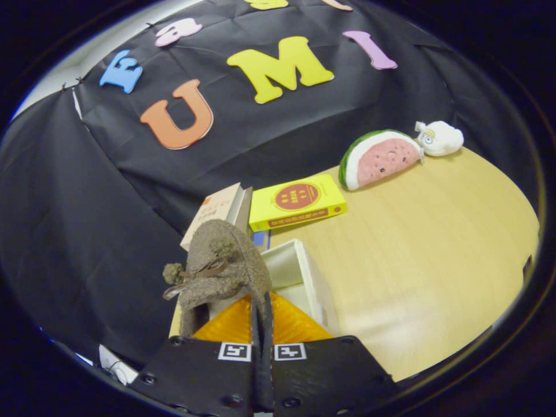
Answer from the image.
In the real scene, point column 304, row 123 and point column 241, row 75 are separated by 0.358 metres, point to point.
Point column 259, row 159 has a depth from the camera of 0.783 metres.
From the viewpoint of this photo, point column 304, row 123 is 0.690 metres away.
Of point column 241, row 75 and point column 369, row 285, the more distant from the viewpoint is point column 241, row 75.
